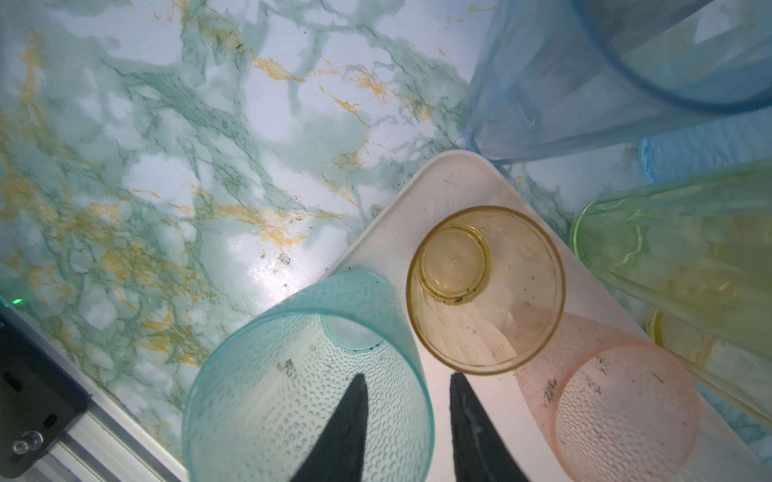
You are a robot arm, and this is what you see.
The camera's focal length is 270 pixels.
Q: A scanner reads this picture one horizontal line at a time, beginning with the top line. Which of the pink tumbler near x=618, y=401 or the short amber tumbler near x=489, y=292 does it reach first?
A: the short amber tumbler
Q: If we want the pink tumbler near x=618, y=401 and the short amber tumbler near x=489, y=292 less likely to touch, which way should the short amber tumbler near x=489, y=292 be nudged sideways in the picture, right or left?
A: left
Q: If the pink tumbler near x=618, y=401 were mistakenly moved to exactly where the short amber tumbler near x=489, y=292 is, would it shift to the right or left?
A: left
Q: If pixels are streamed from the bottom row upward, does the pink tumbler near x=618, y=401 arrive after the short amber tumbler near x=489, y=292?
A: no
